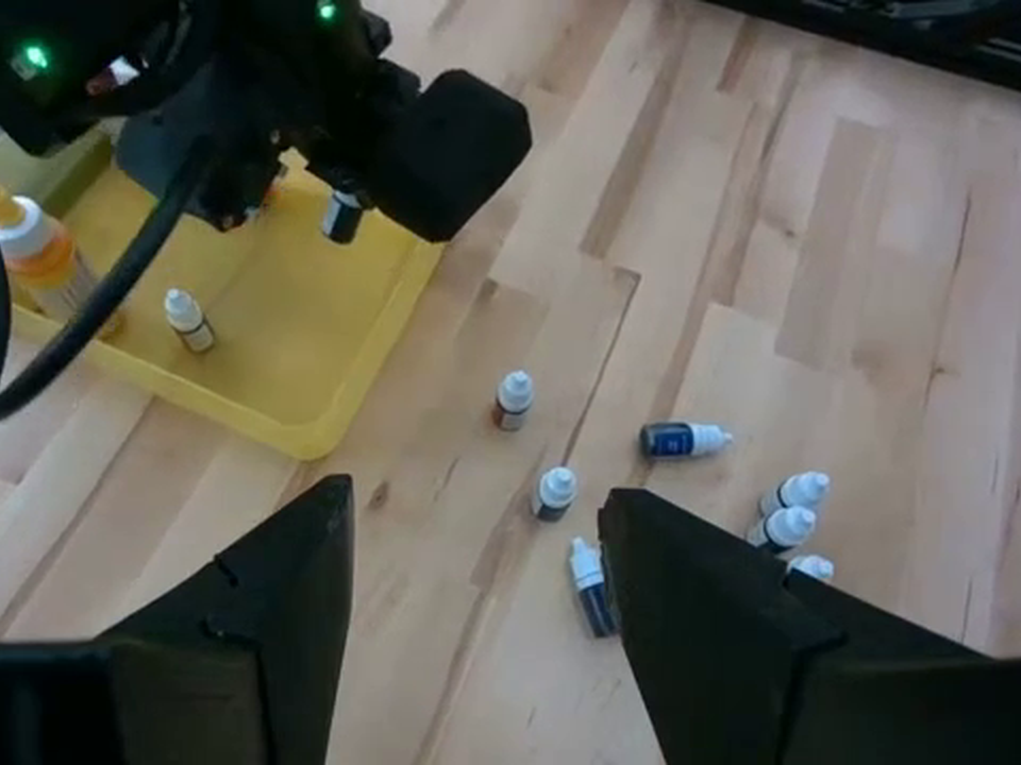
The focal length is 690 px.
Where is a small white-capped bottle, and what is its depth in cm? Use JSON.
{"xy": [802, 491], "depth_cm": 33.2}
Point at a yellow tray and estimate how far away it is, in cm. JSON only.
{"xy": [305, 298], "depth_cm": 42.2}
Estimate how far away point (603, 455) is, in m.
0.378
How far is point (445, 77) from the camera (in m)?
0.267
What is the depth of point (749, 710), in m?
0.067
